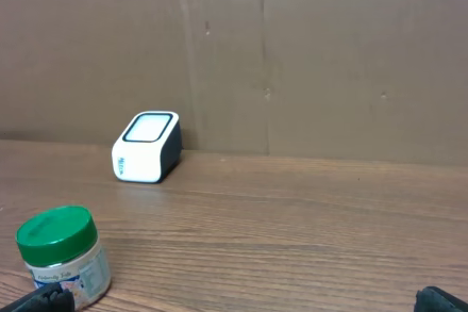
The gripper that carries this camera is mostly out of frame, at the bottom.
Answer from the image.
Q1. The jar is to the right of the end effector, true?
(1) No (2) Yes
A1. 1

Q2. What is the projected distance from the fingertips to the jar along the approach direction?
(1) 370 mm (2) 82 mm (3) 174 mm (4) 788 mm
A2. 3

